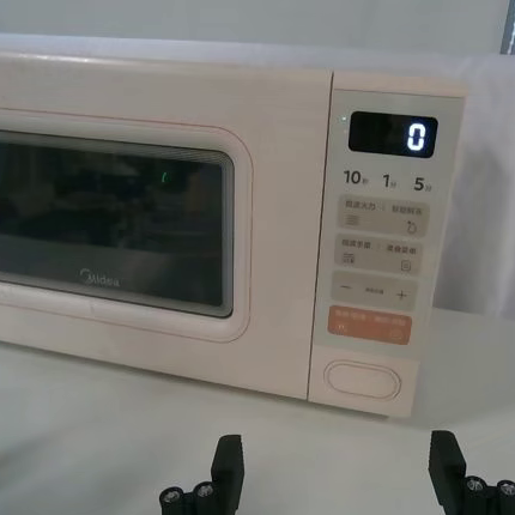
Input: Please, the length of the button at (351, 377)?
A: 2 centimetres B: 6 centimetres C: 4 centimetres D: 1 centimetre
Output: B
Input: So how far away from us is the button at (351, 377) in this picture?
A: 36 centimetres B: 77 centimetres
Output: A
